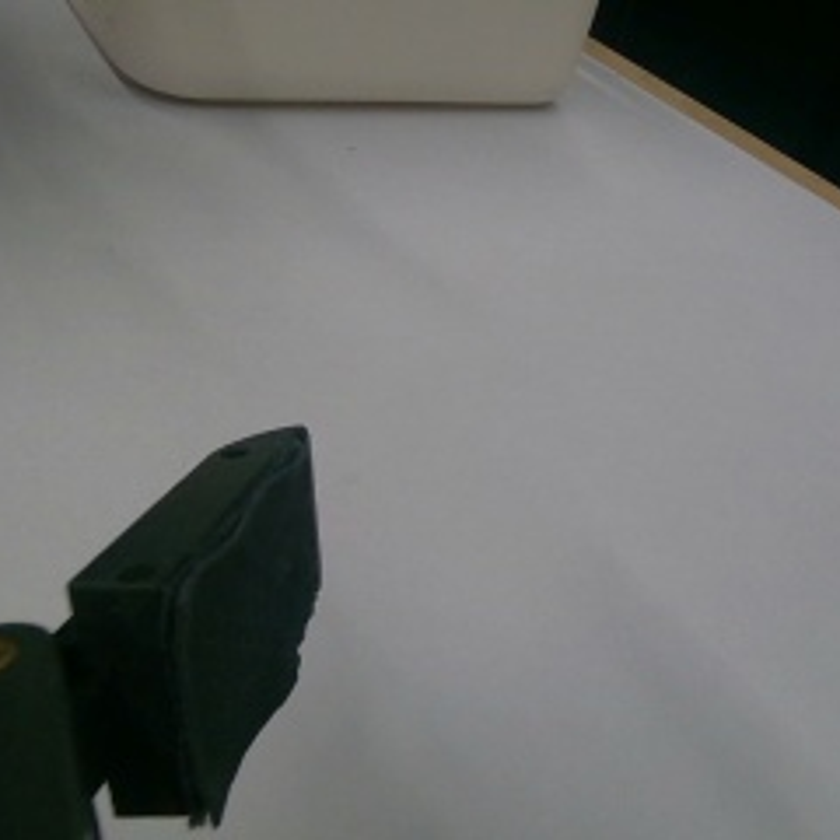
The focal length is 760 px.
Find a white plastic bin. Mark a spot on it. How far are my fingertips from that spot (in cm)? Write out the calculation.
Where the fingertips would meet: at (597, 464), depth ≈ 11.2 cm
White plastic bin: at (243, 50), depth ≈ 31.6 cm
Forward = object depth - fingertip depth = 31.6 - 11.2 = 20.4 cm
Right of the fingertips ≈ -13.2 cm
Down from the fingertips ≈ -16.1 cm
Straight-line distance = √(forward² + right² + down²) = √(20.4² + (-13.2)² + (-16.1)²) = 29.1 cm
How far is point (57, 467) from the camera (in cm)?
17.5
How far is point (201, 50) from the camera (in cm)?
30.8
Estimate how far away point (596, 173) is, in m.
0.388
